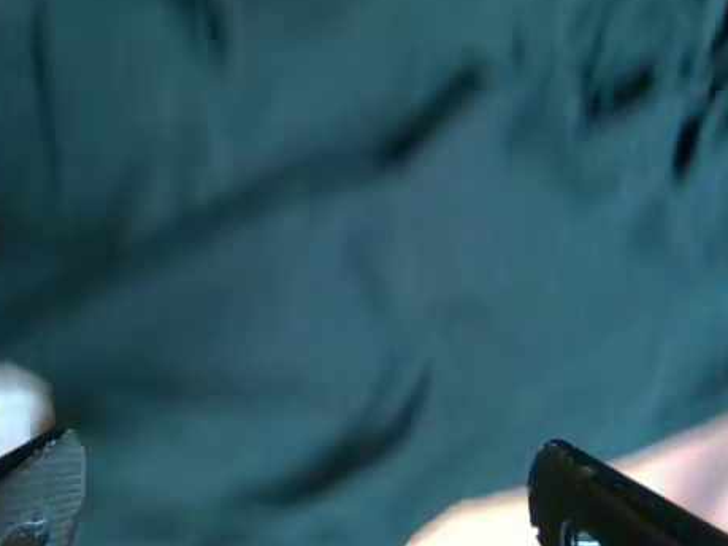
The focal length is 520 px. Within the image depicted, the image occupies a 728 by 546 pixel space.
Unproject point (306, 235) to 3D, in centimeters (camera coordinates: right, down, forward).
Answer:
(-2.7, -1.7, 23.7)

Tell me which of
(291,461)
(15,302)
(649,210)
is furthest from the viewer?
(649,210)

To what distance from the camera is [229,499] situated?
0.26 metres

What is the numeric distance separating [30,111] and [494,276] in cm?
22.9

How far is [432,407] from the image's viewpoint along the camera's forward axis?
0.30 meters

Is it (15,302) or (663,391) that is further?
(663,391)

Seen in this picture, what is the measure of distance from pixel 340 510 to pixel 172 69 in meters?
0.24

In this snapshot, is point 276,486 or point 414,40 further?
point 276,486

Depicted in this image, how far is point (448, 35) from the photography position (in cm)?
24.1

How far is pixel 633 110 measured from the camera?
0.979 feet

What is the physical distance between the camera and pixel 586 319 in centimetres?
32.6

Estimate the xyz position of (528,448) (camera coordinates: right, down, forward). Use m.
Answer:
(0.105, 0.113, 0.343)

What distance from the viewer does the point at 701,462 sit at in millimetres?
443

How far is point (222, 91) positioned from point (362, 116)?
0.208 ft

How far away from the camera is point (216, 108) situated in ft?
0.68

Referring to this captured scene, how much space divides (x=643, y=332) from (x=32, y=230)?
355mm

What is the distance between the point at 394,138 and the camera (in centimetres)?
24.3

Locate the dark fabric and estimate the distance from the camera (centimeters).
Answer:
(310,227), 23.7 centimeters
